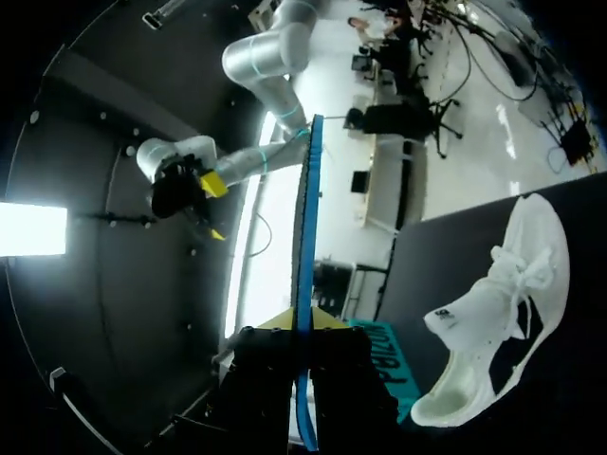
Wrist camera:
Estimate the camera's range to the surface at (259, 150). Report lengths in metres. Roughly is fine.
0.54 metres
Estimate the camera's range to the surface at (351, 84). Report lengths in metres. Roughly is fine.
3.09 metres
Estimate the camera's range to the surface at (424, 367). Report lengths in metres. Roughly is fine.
0.31 metres
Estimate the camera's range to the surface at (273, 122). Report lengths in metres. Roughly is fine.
3.12 metres
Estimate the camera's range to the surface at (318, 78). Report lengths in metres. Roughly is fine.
3.22 metres
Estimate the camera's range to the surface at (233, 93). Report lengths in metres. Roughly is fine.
2.91 metres
